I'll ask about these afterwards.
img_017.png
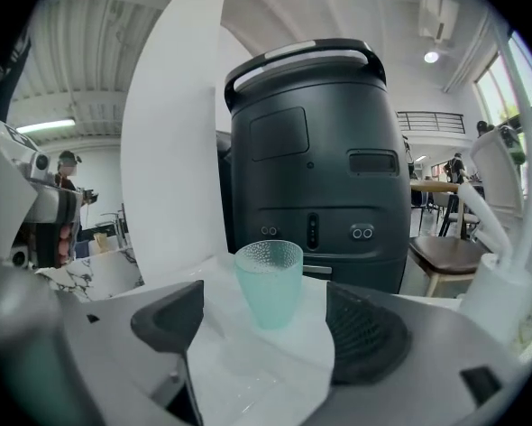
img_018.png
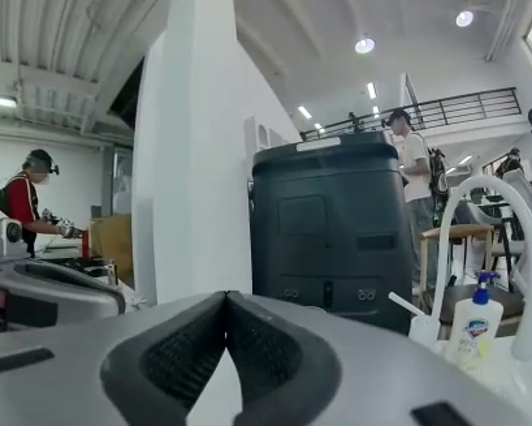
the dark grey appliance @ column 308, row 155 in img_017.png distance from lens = 0.29 metres
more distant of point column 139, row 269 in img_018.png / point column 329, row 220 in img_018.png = point column 139, row 269 in img_018.png
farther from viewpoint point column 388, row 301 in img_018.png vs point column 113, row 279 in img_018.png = point column 113, row 279 in img_018.png
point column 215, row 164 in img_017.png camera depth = 0.35 metres
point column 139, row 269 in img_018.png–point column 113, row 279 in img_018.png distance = 0.53 metres
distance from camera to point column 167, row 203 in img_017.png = 0.26 metres
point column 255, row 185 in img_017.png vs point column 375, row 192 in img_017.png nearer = point column 375, row 192 in img_017.png
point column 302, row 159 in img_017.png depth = 0.30 metres
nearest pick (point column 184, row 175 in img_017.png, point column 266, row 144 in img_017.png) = point column 184, row 175 in img_017.png
